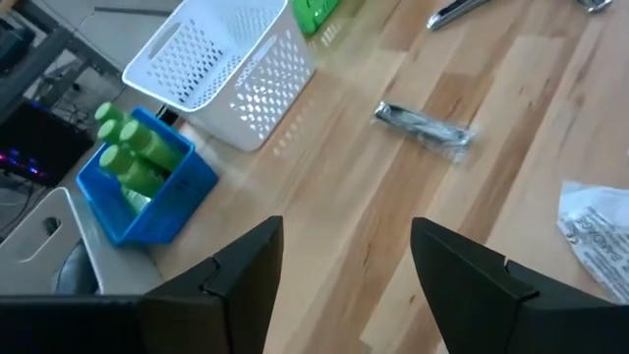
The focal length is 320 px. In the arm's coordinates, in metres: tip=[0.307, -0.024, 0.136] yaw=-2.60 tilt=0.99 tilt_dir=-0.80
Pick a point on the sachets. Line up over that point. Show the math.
Sachets: pixel (595, 231)
Spot straight below the gripper: (396, 314)
Offset right in the picture ≈ 0.121 m
Offset up in the picture ≈ 0.033 m
Picture right, in the arm's axes = (cos(yaw), sin(yaw)) = (cos(-2.60), sin(-2.60)) = (-0.857, -0.516)
Picture up, in the arm's axes = (-sin(yaw), cos(yaw)) = (0.516, -0.857)
Move = offset right × picture right + offset up × picture up = 0.121 × (-0.857, -0.516) + 0.033 × (0.516, -0.857) = (-0.087, -0.091) m
Target = tip + move = (0.307, -0.024) + (-0.087, -0.091) = (0.220, -0.115) m
Distance to move = √((-0.087)² + (-0.091)²) = 0.126 m
Lined up to begin with (within 0.02 m)? 0.126 ≥ 0.02, so no
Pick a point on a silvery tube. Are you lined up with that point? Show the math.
Silvery tube: pixel (423, 126)
Spot straight below the gripper: (396, 314)
Offset right in the picture ≈ 0.043 m
Offset up in the picture ≈ 0.135 m
Picture right, in the arm's axes = (cos(yaw), sin(yaw)) = (cos(-2.60), sin(-2.60)) = (-0.857, -0.516)
Picture up, in the arm's axes = (-sin(yaw), cos(yaw)) = (0.516, -0.857)
Move = offset right × picture right + offset up × picture up = 0.043 × (-0.857, -0.516) + 0.135 × (0.516, -0.857) = (0.033, -0.138) m
Target = tip + move = (0.307, -0.024) + (0.033, -0.138) = (0.340, -0.162) m
Distance to move = √(0.033² + (-0.138)²) = 0.142 m
Lined up (within 0.02 m)? 0.142 ≥ 0.02, so no
